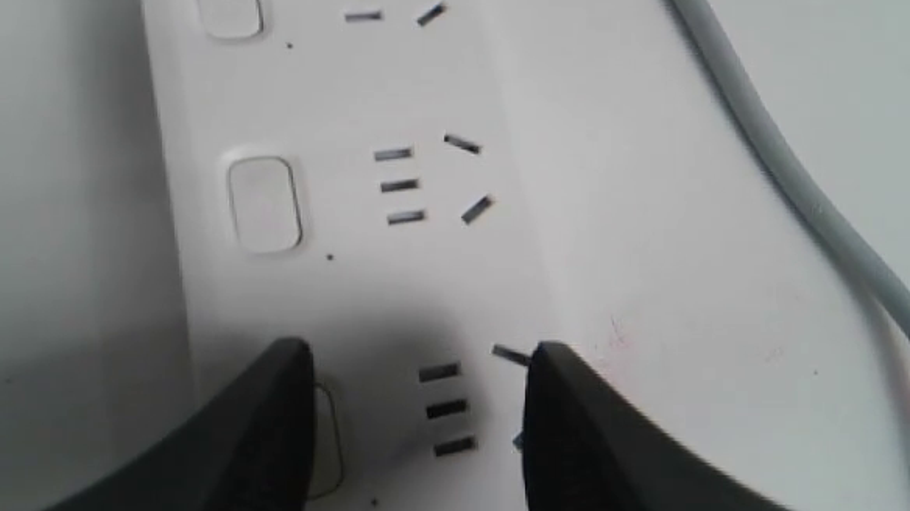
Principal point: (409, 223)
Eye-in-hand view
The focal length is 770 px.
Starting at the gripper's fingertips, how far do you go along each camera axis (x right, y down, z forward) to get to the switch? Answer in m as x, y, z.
(-0.016, 0.004, 0.009)
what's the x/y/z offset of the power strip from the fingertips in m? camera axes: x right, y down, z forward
(-0.007, -0.024, 0.020)
